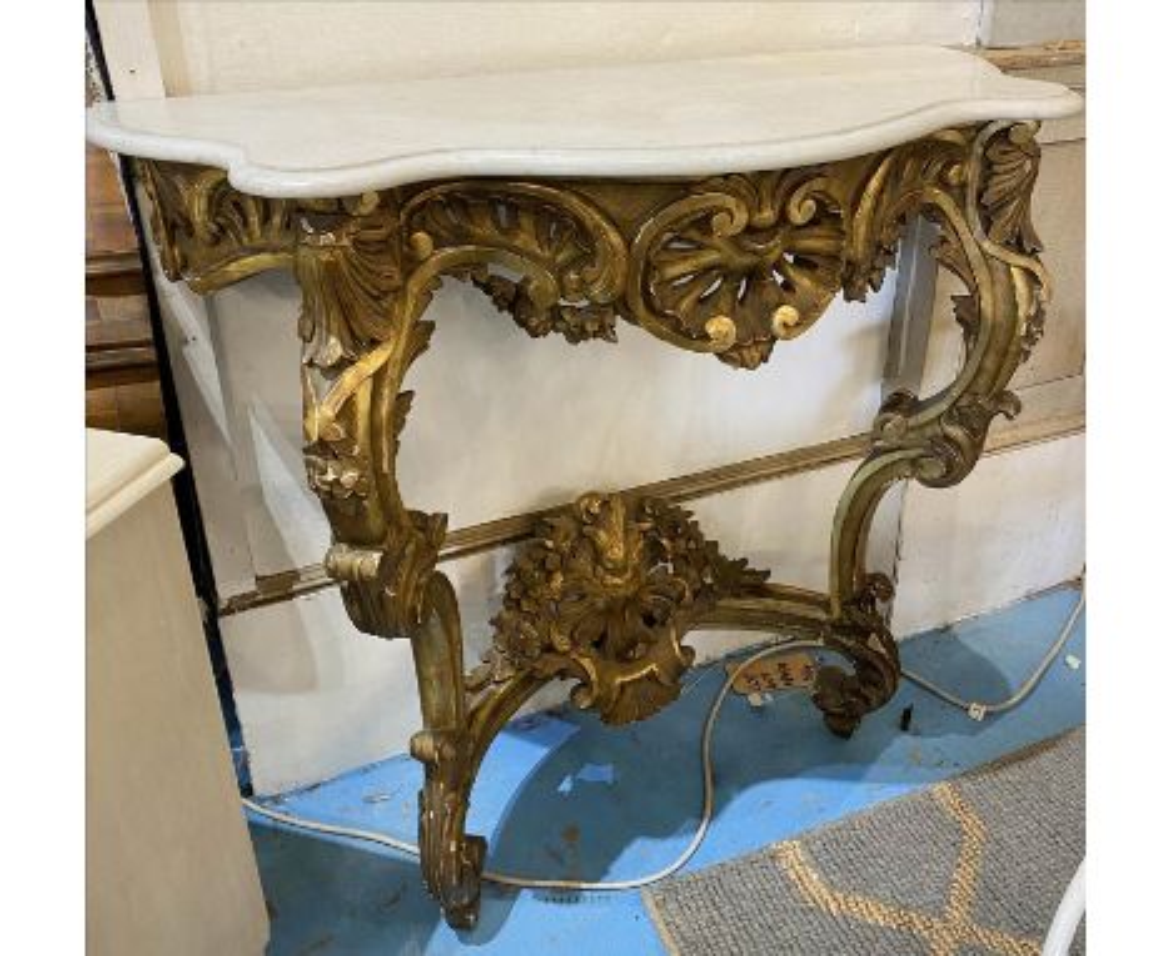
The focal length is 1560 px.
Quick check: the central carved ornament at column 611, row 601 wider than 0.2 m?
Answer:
Yep
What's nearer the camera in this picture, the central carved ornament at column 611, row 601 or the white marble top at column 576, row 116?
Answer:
The white marble top
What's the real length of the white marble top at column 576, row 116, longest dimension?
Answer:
1.07 m
